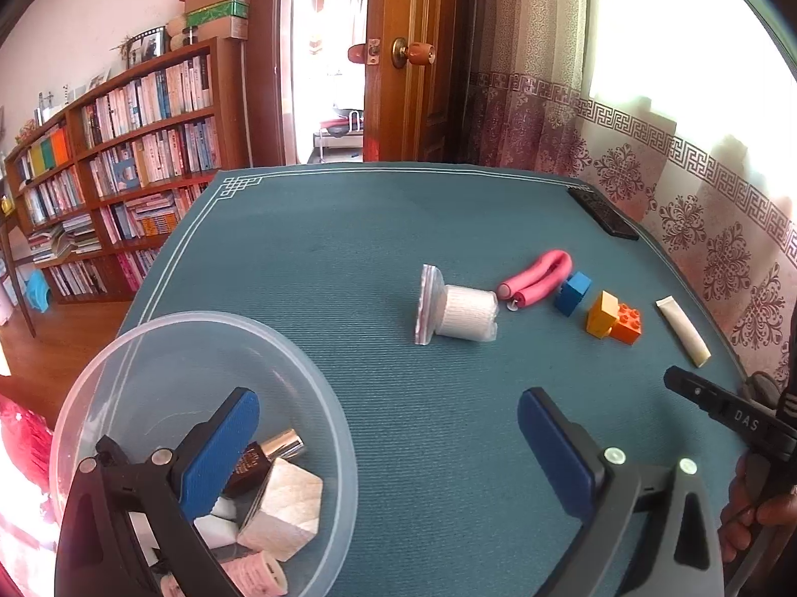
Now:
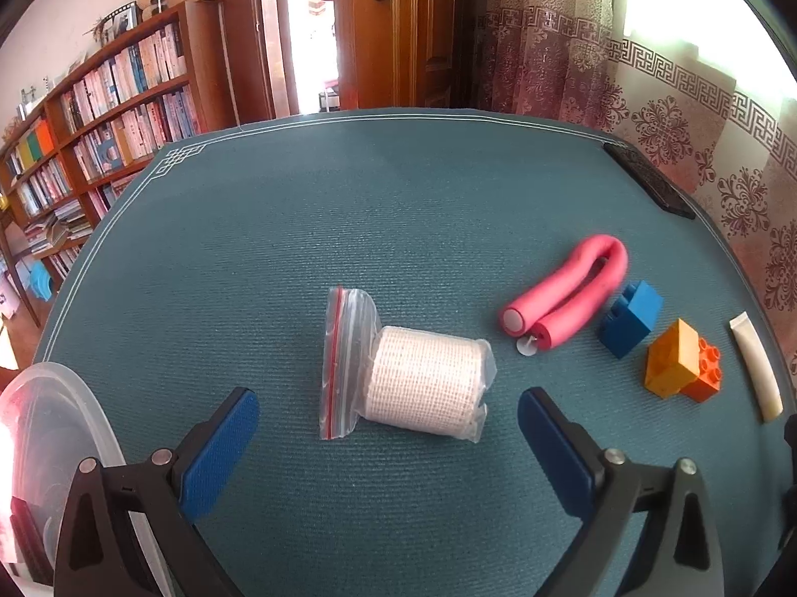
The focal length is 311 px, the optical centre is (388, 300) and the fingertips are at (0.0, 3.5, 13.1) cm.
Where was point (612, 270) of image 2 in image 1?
[562, 268]
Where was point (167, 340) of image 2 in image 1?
[290, 305]
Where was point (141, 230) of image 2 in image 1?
[228, 238]
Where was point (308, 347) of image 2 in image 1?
[395, 304]
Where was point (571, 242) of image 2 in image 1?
[537, 255]
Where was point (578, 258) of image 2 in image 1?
[541, 262]
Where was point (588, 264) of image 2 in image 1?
[547, 265]
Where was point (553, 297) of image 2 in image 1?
[527, 279]
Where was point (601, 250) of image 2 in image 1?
[555, 258]
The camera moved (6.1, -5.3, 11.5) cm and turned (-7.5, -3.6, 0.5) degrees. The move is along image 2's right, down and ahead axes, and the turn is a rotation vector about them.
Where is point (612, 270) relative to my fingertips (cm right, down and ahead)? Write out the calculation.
In image 1: (562, 268)
Lens distortion: large, but it has little effect on this depth
Corrected for the turn = (562, 268) rotated by (7.5, 3.6, -0.5) degrees = (593, 222)
Parallax in y = 222 - 270 = -48 px
Pixels from centre = 222 - 300 = -78 px
Depth = (focal length * move down - pixels from centre * move ahead) / parallax = (311 * (-5.3) - (-78) * 11.5) / (-48) = (-1648.3 - (-897)) / (-48) = -751.3 / (-48) = 15.7 cm
Right of the camera ~ 14.0 cm
Down from the camera ~ -1.9 cm
From the fingertips = (right, down, depth) - fingertips = (14.0, -1.9, 15.7) - (0.0, 3.5, 13.1) = (14.0, -5.4, 2.6) cm
Between the fingers? no
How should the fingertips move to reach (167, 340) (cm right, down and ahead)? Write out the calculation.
In image 1: (290, 305)
Lens distortion: too large to triangulate
Depth by eye ~ 14.5 cm
Right of the camera ~ -12.7 cm
Down from the camera ~ 2.3 cm
From the fingertips = (right, down, depth) - fingertips = (-12.7, 2.3, 14.5) - (0.0, 3.5, 13.1) = (-12.7, -1.2, 1.4) cm
Between the fingers? no
